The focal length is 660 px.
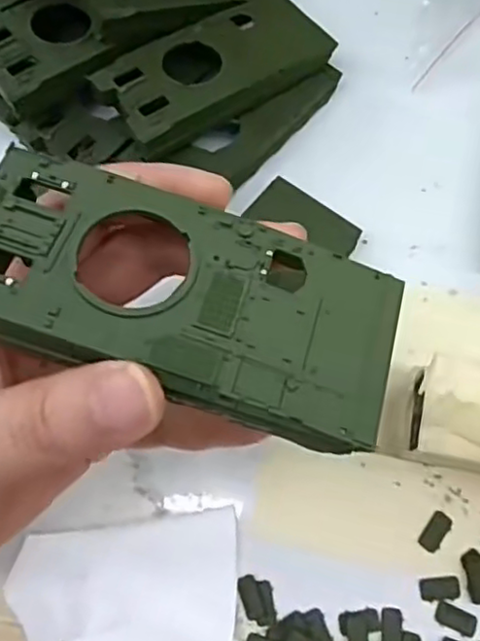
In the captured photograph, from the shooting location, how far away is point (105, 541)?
0.811ft

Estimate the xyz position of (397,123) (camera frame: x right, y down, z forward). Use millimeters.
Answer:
(74, -93, 298)

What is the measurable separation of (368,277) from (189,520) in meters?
0.134

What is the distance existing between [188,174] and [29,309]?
0.174 feet

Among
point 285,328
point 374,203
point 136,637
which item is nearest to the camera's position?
point 285,328

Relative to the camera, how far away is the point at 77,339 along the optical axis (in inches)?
5.75

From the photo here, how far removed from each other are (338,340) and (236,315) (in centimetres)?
2.5

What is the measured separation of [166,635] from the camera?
9.70 inches

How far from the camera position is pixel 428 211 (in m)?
0.288

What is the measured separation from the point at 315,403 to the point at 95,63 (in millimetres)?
197

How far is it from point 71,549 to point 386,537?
0.115 metres

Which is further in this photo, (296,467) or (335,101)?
(335,101)

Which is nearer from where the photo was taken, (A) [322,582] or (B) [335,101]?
(A) [322,582]

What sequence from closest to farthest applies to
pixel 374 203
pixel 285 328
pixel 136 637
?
pixel 285 328 → pixel 136 637 → pixel 374 203

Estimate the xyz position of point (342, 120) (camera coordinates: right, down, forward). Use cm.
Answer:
(4.8, -9.4, 29.7)

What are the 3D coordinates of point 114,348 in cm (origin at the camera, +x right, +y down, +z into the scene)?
(-2.7, 0.6, 14.5)

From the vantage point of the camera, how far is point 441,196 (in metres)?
0.290

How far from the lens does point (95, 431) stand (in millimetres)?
142

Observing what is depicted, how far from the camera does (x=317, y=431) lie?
0.483ft

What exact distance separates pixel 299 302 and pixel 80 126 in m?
0.176

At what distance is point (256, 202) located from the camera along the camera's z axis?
0.280 m

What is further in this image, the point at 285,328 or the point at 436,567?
the point at 436,567

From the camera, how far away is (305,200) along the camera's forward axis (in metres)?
0.284
